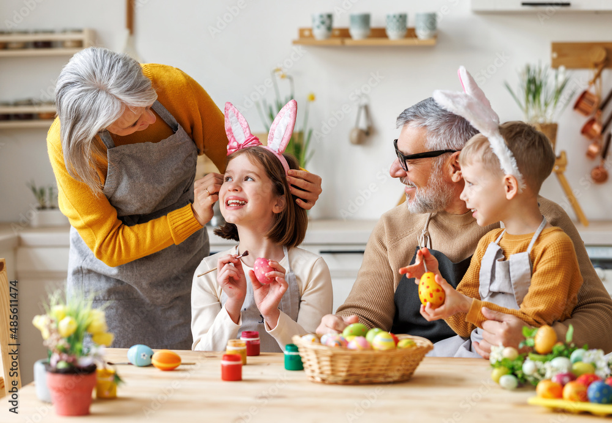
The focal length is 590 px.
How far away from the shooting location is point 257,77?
11.1 ft

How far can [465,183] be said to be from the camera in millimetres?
1428

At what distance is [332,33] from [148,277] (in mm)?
1960

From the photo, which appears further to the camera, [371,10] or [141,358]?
[371,10]

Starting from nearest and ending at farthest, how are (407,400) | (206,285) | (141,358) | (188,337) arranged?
(407,400) < (141,358) < (206,285) < (188,337)

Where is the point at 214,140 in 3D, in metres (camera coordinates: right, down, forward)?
(-0.29, -0.22, 1.86)

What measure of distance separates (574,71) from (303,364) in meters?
2.72

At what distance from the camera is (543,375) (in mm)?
1036

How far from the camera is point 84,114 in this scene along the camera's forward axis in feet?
4.73

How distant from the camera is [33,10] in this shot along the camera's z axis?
11.1 ft

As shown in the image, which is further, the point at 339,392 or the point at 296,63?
the point at 296,63

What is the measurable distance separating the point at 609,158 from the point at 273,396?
285 centimetres

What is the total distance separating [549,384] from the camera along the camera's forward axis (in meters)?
0.98

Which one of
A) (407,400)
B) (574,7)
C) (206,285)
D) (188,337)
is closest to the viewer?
(407,400)

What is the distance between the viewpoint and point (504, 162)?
1255 millimetres

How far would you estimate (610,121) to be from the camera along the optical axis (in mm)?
3193

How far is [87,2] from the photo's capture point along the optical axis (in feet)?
11.1

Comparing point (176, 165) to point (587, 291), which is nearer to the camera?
point (587, 291)

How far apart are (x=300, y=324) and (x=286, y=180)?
0.40m

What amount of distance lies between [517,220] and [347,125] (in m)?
2.12

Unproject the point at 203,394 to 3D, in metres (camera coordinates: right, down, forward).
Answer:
(-0.18, 0.33, 1.05)

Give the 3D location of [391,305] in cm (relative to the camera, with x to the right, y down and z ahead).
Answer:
(24, 26, 164)

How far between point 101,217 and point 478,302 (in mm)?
1036
